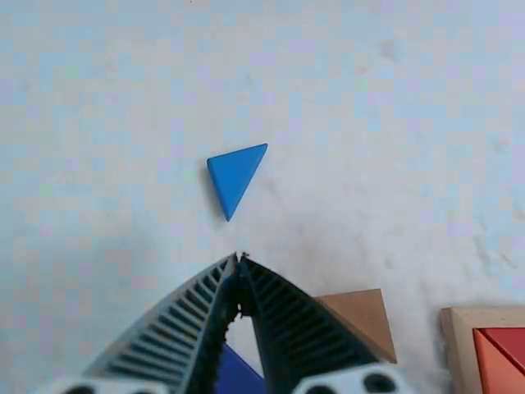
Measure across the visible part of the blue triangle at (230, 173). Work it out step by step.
Real size ~ 2.3 cm
Edge pixels: (207, 161), (248, 183)
Size in pixels = sqrt((248 - 207)**2 + (183 - 161)**2) = 47 px
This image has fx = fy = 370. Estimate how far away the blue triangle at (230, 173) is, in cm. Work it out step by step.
Distance = focal length * real size / size in pixels = 370 * 2.3 / 47 = 18.1 cm
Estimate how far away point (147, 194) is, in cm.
18.1
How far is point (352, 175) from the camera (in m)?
0.203
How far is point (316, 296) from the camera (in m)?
0.178
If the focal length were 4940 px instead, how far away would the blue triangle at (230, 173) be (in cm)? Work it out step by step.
Distance = focal length * real size / size in pixels = 4940 * 2.3 / 47 = 241.7 cm
